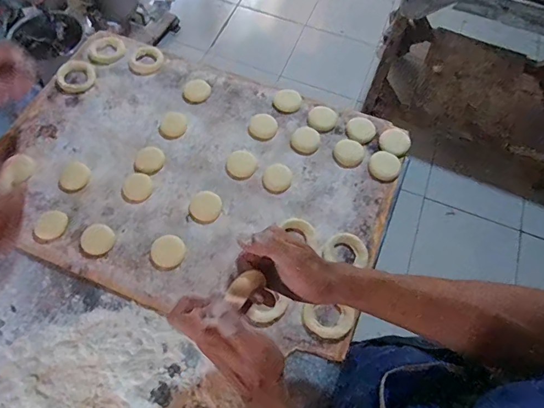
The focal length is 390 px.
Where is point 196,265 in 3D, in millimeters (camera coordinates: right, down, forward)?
(-107, 87, 543)

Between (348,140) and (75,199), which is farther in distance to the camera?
(348,140)

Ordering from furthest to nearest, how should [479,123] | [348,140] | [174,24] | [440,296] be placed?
[174,24] → [479,123] → [348,140] → [440,296]

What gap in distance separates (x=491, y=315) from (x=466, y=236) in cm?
137.5

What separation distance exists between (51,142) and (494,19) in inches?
51.34

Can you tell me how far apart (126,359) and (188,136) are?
34.5cm

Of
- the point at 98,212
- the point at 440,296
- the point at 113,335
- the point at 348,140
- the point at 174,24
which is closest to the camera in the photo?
the point at 440,296

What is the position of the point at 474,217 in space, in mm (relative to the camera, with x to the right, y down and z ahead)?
(810, 54, 1614)

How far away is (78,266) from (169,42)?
176.6 centimetres

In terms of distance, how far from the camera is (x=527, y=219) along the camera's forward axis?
5.259 feet

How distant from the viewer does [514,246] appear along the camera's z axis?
158.5 cm

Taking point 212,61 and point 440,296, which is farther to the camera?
point 212,61

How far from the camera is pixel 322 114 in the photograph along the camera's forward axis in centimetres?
65.8

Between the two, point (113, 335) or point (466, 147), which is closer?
point (113, 335)

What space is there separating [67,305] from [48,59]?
1513 mm

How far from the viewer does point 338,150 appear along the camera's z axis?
2.065ft

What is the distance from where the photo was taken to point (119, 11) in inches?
72.32

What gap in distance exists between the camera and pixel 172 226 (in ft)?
1.865

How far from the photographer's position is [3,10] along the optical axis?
1427 millimetres

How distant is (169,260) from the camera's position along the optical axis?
0.542 meters

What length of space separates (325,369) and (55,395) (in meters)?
0.334

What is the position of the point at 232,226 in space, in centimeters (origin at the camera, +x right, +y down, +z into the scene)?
(-5.8, 3.3, 57.1)

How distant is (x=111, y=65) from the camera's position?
27.53 inches
